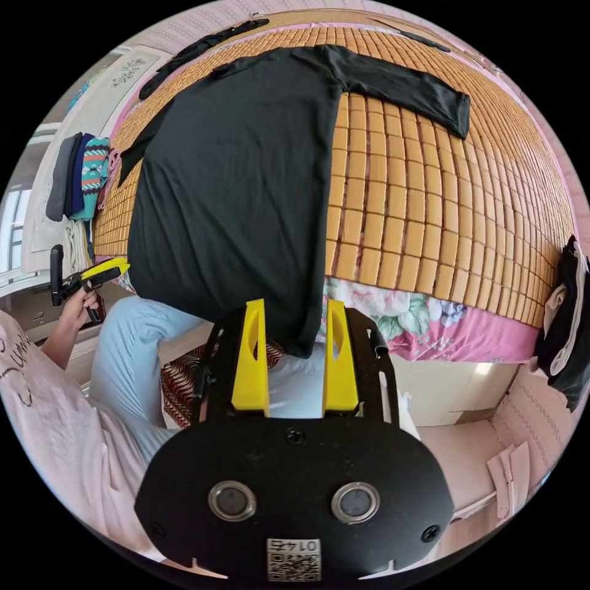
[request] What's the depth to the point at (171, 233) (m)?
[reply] approximately 0.256 m
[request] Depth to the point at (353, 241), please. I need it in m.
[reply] approximately 0.190 m
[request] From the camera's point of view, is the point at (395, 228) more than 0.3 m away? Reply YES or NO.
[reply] NO
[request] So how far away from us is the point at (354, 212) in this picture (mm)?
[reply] approximately 184 mm
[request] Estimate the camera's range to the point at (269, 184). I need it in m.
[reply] approximately 0.197 m
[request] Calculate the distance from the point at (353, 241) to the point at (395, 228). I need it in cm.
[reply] approximately 5.5 cm
